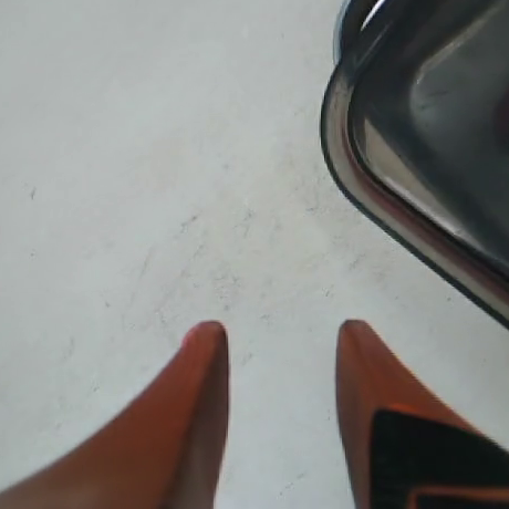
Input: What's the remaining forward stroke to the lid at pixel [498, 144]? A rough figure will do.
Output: 12 centimetres
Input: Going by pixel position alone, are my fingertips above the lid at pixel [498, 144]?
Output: no
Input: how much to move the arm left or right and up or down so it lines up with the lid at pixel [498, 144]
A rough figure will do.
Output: 9 centimetres to the right and 2 centimetres up
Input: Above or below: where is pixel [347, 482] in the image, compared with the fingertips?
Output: below
